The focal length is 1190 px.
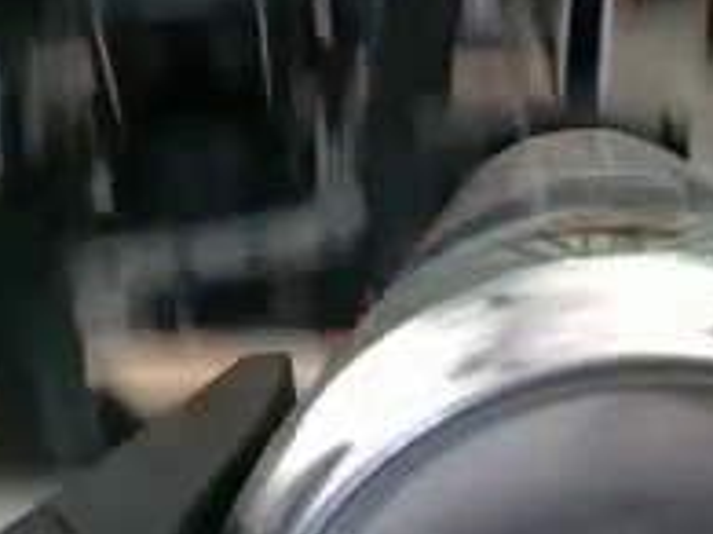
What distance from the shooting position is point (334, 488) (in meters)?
0.070

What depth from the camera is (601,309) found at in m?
0.070

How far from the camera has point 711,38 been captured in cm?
511.9

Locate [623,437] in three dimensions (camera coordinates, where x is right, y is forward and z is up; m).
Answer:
(0.016, 0.067, -0.010)

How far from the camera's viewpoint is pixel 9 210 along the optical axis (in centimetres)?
34.4

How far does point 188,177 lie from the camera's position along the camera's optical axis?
0.349 m

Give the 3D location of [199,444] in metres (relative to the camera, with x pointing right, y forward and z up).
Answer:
(-0.011, 0.087, -0.013)

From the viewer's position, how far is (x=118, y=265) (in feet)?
1.166

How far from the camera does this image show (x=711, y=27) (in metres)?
5.098

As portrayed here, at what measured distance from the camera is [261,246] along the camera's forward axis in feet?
1.180

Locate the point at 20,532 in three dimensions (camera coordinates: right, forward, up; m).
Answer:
(-0.020, 0.075, -0.016)

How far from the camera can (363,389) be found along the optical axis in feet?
0.241
